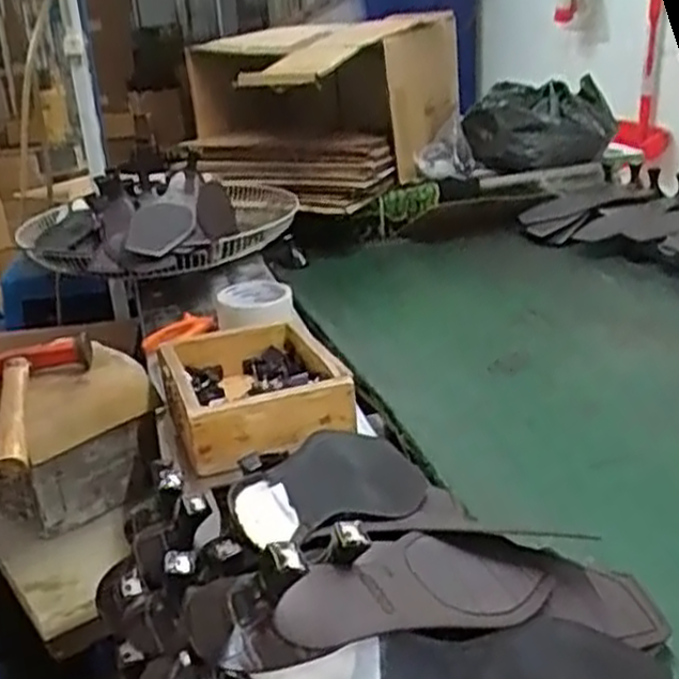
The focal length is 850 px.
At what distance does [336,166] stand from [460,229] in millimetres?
293

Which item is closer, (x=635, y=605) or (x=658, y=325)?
(x=635, y=605)

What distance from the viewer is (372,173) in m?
1.62

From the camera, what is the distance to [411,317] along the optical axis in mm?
1215

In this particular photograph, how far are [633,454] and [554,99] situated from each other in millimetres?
1265

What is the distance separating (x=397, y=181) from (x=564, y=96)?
0.47 metres

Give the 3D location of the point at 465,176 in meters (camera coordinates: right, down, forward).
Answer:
(0.264, -0.340, 1.772)

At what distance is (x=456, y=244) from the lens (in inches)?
64.91

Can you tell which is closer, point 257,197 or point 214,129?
point 257,197

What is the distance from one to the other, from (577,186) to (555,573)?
1294 mm

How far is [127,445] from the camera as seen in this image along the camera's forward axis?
2.962ft

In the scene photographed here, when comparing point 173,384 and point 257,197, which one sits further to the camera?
point 257,197

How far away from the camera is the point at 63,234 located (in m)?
1.36

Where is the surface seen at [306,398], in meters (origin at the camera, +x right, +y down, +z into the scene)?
(-0.029, 0.052, 0.748)

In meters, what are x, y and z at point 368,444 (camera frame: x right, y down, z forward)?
(0.022, 0.081, 0.658)

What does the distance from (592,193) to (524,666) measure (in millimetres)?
1353

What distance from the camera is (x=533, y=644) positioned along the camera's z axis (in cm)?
44.8

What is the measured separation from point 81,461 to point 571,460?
48.2 centimetres

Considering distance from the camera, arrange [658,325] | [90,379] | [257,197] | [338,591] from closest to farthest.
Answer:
[338,591]
[90,379]
[658,325]
[257,197]

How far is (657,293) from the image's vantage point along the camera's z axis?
1.19 meters

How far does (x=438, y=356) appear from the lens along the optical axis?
103.9 centimetres

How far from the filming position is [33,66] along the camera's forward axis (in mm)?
1708

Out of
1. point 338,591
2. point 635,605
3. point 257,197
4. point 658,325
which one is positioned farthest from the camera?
point 257,197
